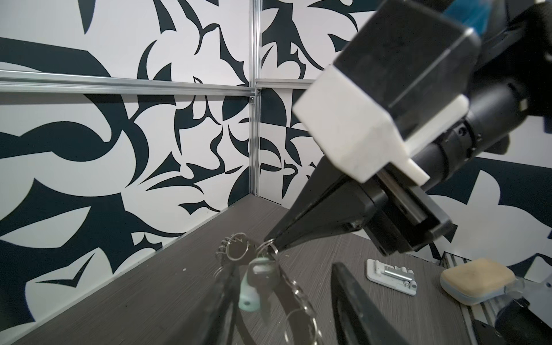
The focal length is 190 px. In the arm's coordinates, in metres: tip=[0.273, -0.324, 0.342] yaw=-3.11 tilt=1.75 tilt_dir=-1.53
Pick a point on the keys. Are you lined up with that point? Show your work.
Keys: at (262, 278)
Spot straight below the gripper: (281, 276)
Error right in the image ≈ -0.012 m
Error up in the image ≈ 0.039 m
Image right, in the arm's axes = (cos(yaw), sin(yaw)) = (cos(-3.11), sin(-3.11)) = (-1.000, -0.032)
Image up, in the arm's axes = (-sin(yaw), cos(yaw)) = (0.032, -1.000)
Move = error right × image right + error up × image up = -0.012 × (-1.000, -0.032) + 0.039 × (0.032, -1.000) = (0.013, -0.039) m
New position = tip + move = (0.273, -0.324) + (0.013, -0.039) = (0.286, -0.363) m
Length of the move = √(0.013² + (-0.039)²) = 0.041 m
Lined up (within 0.02 m)? 0.041 ≥ 0.02, so no
